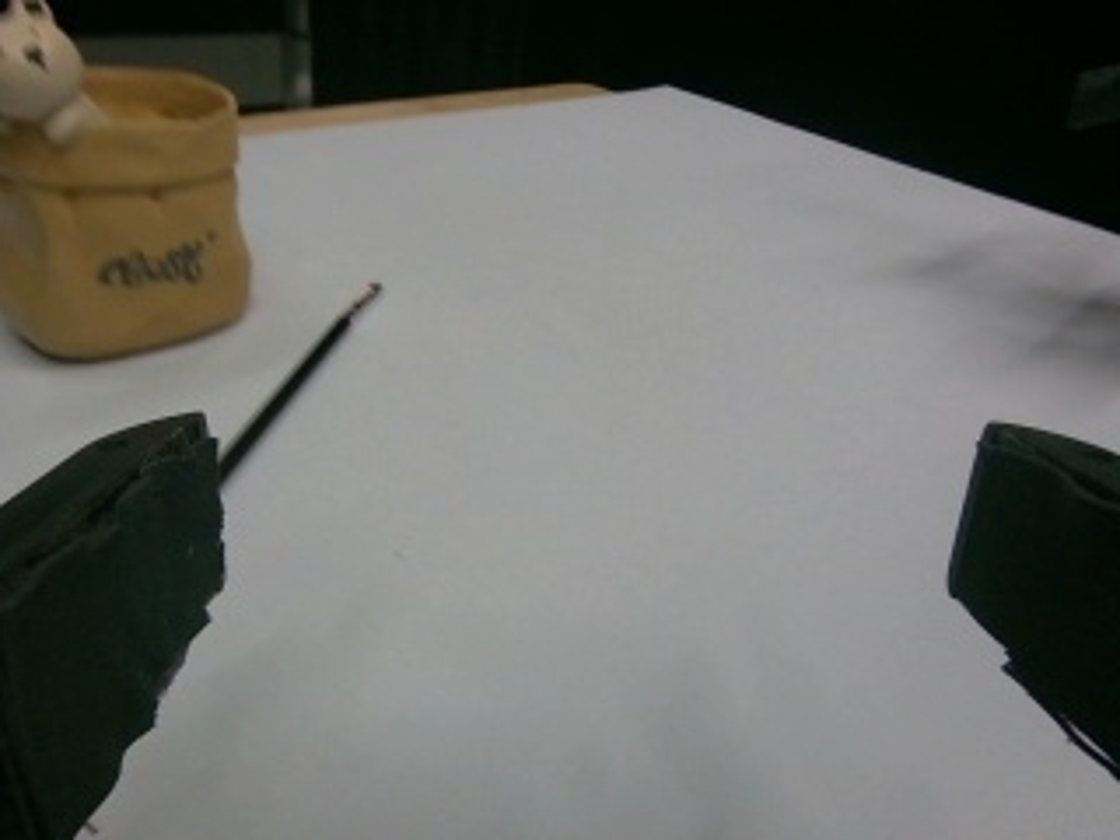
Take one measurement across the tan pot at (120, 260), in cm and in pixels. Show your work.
Real size ≈ 10.1 cm
Edge pixels: (99, 67), (127, 350)
Apparent size = √((127 − 99)² + (350 − 67)²) = 284 px
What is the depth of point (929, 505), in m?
0.254
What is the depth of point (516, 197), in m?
0.434
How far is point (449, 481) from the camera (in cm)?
22.9
